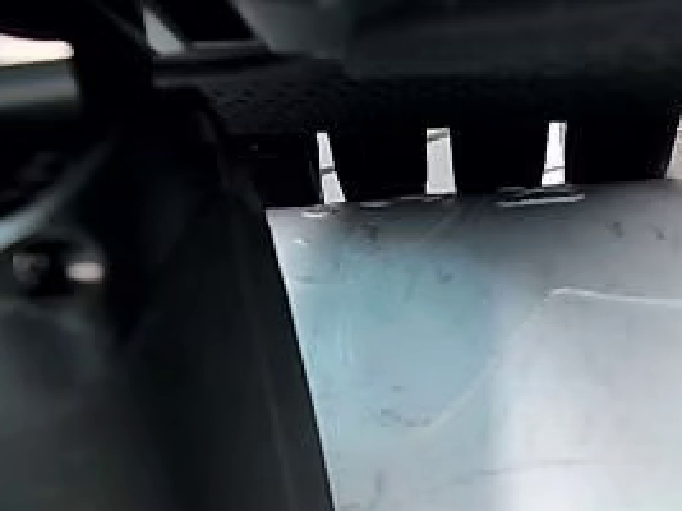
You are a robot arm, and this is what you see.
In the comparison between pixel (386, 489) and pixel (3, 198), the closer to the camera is pixel (3, 198).
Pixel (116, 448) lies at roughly 4.9 centimeters from the camera.
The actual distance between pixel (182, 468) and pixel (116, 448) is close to 0.5 centimeters.
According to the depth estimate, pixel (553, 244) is 9.4 centimeters from the camera.
